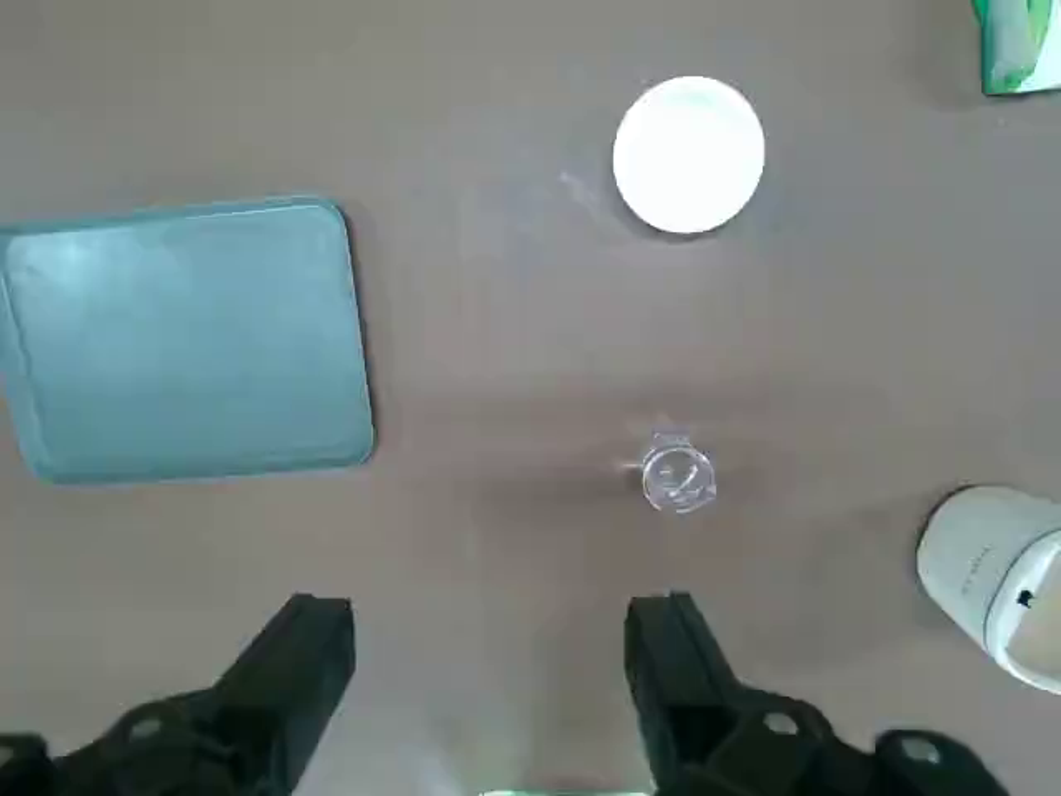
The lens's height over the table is twenty-three inches.
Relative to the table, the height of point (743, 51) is zero inches.
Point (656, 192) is one inch above the table.
